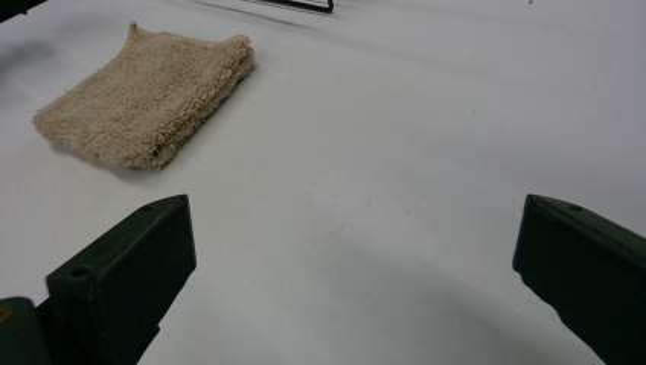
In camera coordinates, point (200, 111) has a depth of 219 millimetres.
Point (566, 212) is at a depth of 76 millimetres.
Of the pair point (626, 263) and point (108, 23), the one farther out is point (108, 23).
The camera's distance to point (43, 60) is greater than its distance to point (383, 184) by 192 millimetres.
